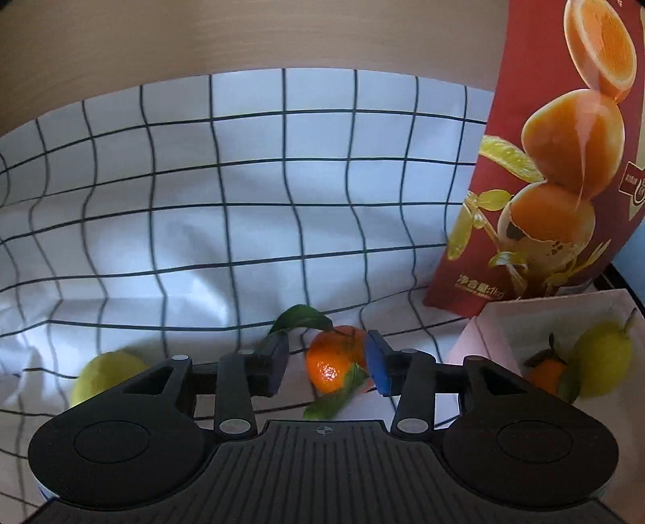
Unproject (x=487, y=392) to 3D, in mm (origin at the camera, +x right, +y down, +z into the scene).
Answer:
(43, 34, 66)

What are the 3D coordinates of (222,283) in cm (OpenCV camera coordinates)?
(-6.0, 1.1, 17.2)

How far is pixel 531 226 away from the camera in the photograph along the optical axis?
162mm

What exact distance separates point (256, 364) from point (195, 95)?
0.544 feet

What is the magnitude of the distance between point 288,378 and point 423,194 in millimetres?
183

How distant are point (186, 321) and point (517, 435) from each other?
0.566 ft

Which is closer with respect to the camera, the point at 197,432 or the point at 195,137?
the point at 197,432

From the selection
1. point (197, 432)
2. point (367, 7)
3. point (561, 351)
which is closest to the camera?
point (197, 432)

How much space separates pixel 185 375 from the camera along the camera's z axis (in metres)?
0.077

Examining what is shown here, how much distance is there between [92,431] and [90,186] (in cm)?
18.6

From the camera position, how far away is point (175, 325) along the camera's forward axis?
16.5cm

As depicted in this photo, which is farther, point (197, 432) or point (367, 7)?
point (367, 7)

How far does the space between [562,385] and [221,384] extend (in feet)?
0.689

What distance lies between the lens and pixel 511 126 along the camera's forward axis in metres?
0.133

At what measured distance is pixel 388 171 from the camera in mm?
227

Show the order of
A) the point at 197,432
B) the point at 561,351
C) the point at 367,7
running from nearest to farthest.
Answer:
the point at 197,432 < the point at 367,7 < the point at 561,351

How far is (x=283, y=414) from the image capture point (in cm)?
17.0

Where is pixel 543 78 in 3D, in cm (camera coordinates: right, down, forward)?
(11.5, -9.8, 10.3)

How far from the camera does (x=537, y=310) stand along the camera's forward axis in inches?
6.45

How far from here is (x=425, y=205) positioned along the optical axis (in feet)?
0.819

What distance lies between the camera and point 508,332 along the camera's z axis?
0.567 feet

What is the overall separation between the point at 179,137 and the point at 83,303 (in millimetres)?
132

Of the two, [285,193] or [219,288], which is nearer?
[219,288]
